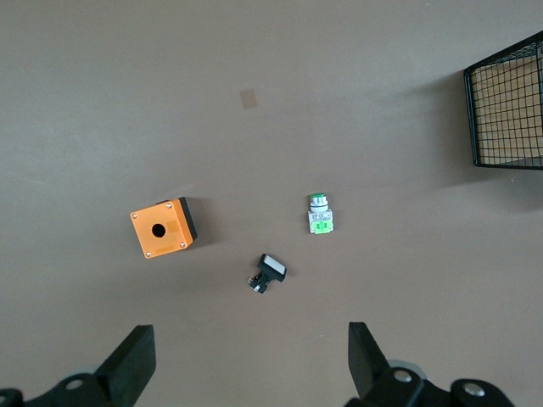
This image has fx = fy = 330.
Prompt: Determine the physical width of the orange box. Measure in cm. Digits only.
Response: 8.5

